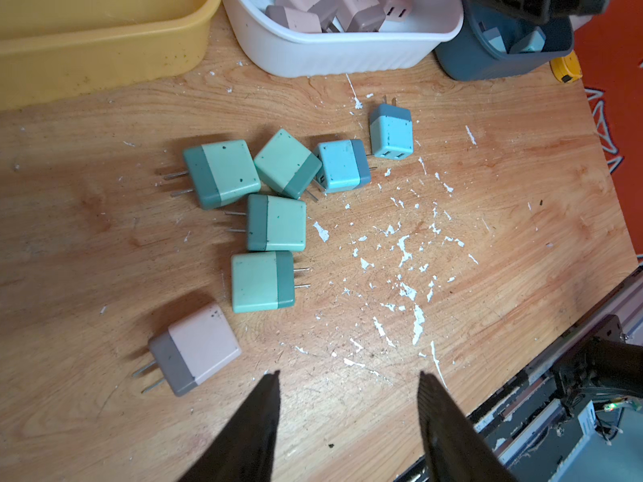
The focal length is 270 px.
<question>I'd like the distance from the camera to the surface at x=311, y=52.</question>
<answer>21.8 cm</answer>
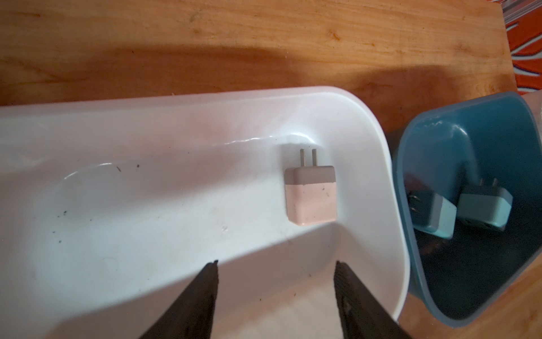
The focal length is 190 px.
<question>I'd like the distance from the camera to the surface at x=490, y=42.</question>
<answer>33.6 cm</answer>
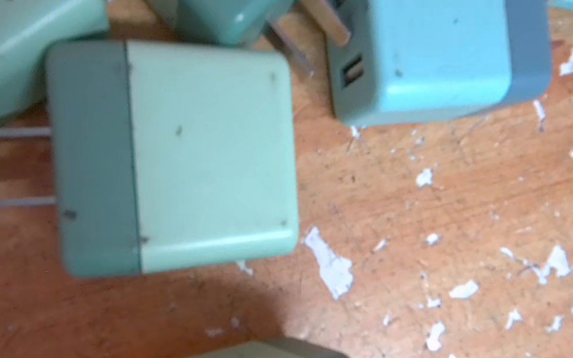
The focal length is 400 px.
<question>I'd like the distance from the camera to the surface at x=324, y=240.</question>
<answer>11.0 cm</answer>
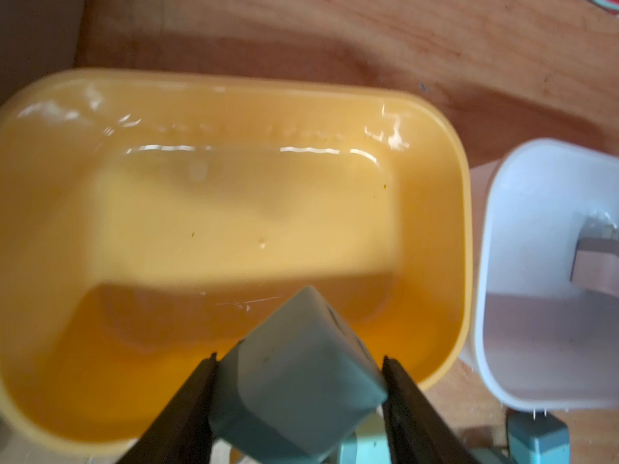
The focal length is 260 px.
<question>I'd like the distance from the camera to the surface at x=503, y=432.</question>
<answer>26.3 cm</answer>
